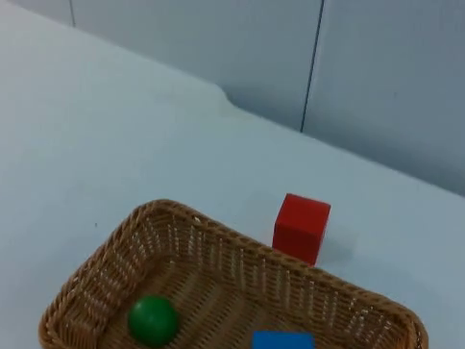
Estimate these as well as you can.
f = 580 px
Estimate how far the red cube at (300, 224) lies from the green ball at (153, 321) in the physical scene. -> roughly 0.182 meters
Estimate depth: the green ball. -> 0.520 meters.
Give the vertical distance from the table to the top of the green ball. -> It reaches 0.042 meters.
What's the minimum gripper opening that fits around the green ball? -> Best guess: 0.045 meters.
